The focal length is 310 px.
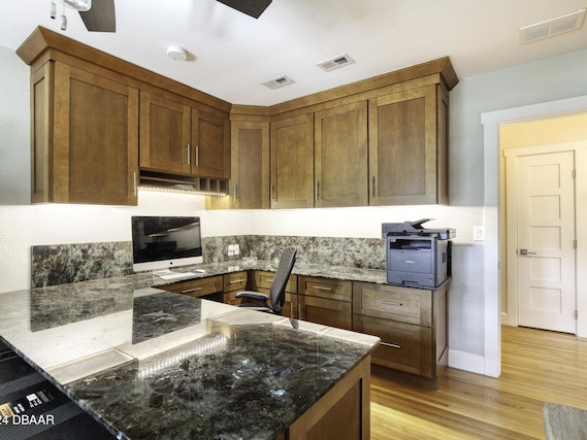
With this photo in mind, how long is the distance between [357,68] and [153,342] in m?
2.49

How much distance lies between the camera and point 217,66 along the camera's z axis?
2581 mm

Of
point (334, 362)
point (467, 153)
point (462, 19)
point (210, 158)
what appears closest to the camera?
point (334, 362)

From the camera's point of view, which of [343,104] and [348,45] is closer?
[348,45]

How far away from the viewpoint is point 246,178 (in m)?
3.50

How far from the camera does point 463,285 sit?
9.11 feet

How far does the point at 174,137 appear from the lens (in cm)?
294

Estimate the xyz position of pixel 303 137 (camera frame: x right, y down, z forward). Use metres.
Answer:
(0.11, -0.87, 3.28)

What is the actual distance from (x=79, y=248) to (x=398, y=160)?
2.78 m

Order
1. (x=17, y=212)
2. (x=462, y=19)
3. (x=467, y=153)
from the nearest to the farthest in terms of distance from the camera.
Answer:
(x=462, y=19), (x=17, y=212), (x=467, y=153)

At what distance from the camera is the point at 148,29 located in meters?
2.07

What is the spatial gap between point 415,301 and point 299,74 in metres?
2.13

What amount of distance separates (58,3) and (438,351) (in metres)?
3.50

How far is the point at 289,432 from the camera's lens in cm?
77

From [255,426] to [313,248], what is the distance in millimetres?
2926

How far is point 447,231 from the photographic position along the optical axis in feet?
7.71

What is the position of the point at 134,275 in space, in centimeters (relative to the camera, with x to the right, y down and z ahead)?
(-143, 50, 286)

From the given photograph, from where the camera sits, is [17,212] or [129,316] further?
[17,212]

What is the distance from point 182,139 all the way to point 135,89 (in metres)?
0.55

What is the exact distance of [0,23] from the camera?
201 cm

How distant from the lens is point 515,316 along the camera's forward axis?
390 centimetres

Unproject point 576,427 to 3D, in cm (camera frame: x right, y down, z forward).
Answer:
(70, 51, 75)
